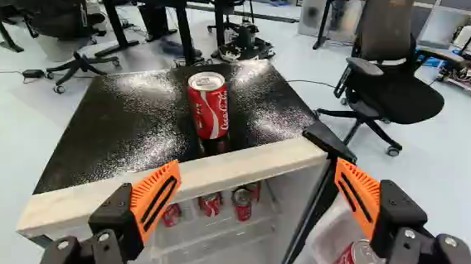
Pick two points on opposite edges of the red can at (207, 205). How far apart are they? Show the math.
Real size ≈ 6.0 cm
Edge pixels: (200, 207), (220, 202)
Size in the image = √((220 − 200)² + (207 − 202)²) = 21 px
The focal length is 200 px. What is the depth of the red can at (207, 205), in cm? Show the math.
Distance from the camera = focal length × real size ÷ size in the image = 200 × 6.0 ÷ 21 = 57.1 cm
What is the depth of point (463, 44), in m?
1.963
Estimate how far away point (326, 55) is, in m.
2.774
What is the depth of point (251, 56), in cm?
231.2
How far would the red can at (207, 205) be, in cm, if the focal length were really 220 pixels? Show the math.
Distance from the camera = focal length × real size ÷ size in the image = 220 × 6.0 ÷ 21 = 62.9 cm
